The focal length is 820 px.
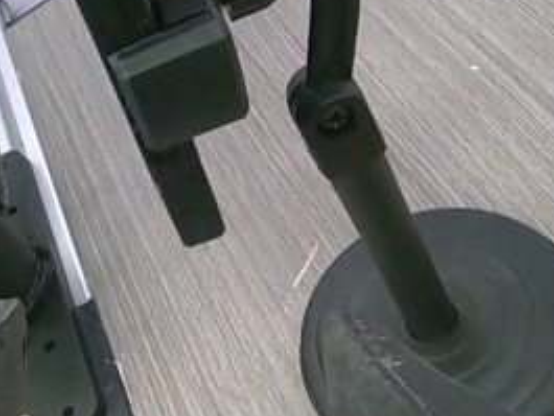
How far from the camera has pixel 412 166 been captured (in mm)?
383

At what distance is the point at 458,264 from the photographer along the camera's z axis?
1.084ft

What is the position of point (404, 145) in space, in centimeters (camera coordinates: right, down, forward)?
(5.8, -2.9, 39.2)

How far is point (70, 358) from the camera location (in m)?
0.382

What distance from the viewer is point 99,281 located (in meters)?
0.413

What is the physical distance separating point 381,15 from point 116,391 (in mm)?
239

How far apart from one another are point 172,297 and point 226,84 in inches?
9.65

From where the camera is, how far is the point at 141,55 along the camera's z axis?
0.489 feet

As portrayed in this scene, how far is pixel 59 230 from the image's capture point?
443 millimetres

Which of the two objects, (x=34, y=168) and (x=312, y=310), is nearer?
(x=312, y=310)

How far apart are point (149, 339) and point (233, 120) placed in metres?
0.237

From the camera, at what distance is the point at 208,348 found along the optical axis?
0.366m

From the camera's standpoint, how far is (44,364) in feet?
1.260

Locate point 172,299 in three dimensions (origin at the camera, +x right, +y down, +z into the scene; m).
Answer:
(-0.050, 0.044, 0.388)

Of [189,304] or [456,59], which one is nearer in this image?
[189,304]

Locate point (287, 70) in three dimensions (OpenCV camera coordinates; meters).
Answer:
(0.005, -0.074, 0.449)

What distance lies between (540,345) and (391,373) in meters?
0.207

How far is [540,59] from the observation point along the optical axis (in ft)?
1.283

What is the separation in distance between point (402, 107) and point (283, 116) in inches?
2.46

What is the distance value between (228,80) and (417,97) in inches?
10.27

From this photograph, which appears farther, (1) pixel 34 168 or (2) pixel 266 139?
(1) pixel 34 168

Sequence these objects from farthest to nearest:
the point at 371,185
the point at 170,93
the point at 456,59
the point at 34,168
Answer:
the point at 34,168 → the point at 456,59 → the point at 371,185 → the point at 170,93

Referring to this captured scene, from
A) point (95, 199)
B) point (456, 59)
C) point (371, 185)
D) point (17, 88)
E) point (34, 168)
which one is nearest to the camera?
point (371, 185)
